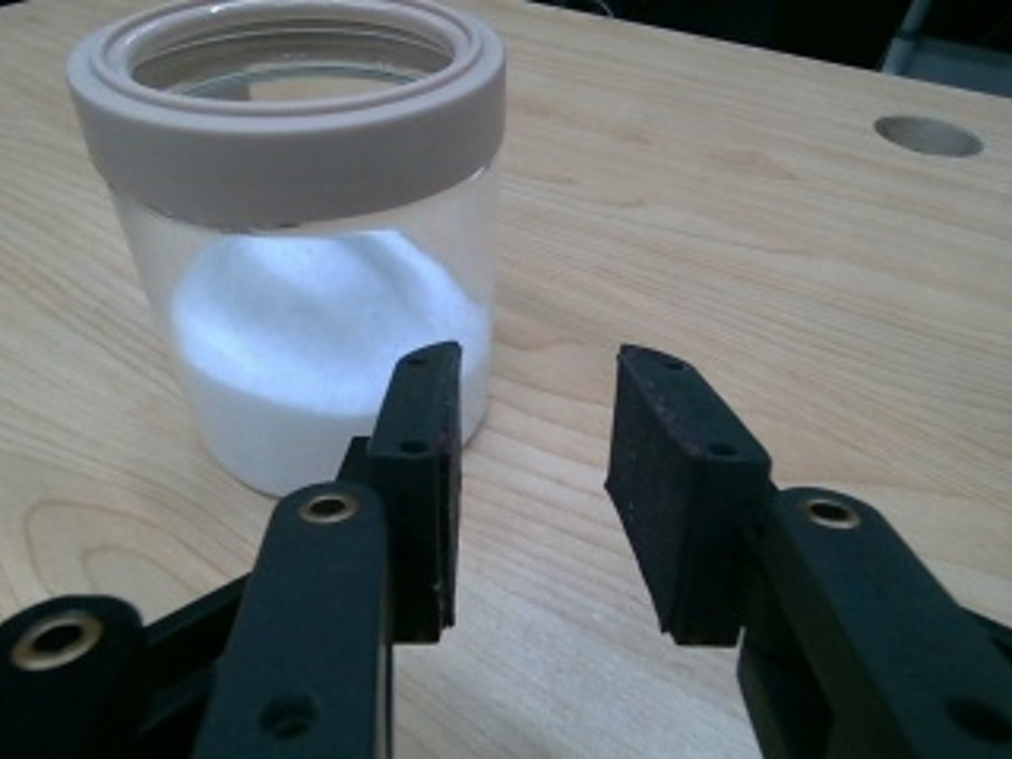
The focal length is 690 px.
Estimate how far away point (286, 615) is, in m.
0.06
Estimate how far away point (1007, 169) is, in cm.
31.4
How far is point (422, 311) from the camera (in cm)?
14.0
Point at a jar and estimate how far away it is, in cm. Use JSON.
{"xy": [289, 118], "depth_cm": 10.3}
